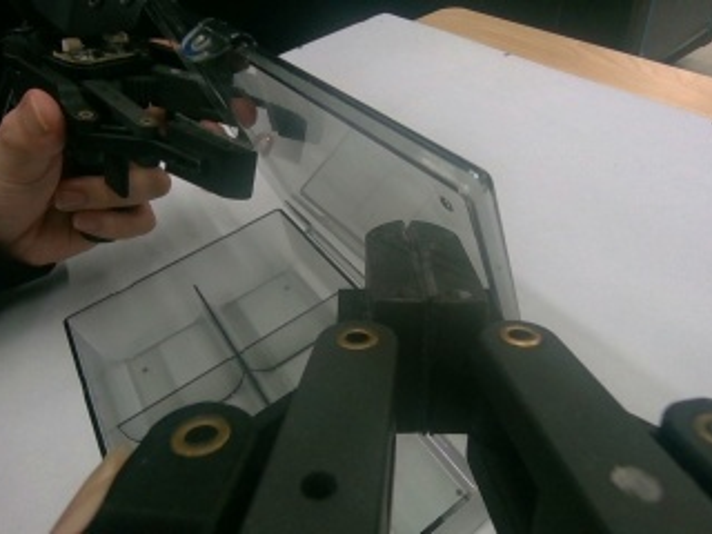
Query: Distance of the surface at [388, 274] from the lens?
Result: 0.091 m or so.
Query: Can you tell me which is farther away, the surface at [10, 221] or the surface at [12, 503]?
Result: The surface at [10, 221], I'd say.
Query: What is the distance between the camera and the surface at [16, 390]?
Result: I'd estimate 0.267 m.
